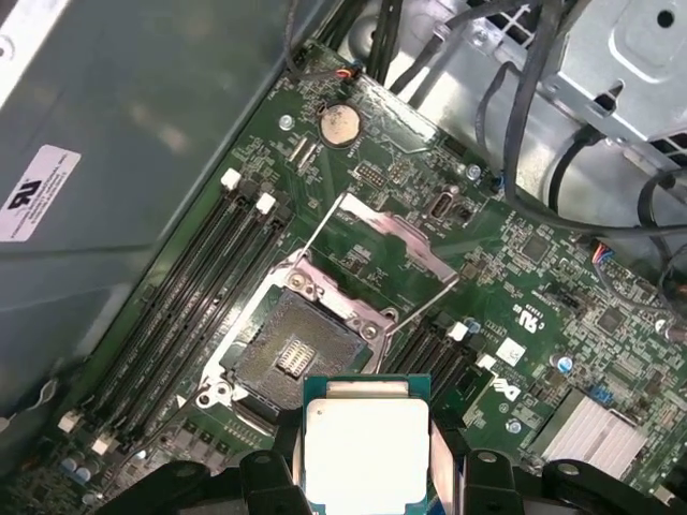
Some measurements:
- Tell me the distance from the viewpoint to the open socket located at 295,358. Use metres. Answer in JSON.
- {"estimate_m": 0.23}
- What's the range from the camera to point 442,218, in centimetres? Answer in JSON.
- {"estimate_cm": 23}
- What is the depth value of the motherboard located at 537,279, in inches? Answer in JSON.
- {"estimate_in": 9}
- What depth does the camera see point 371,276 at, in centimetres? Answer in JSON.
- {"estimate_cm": 23}
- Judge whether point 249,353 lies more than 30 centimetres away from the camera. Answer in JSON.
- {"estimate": false}
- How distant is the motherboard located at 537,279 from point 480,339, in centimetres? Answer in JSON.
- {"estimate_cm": 5}
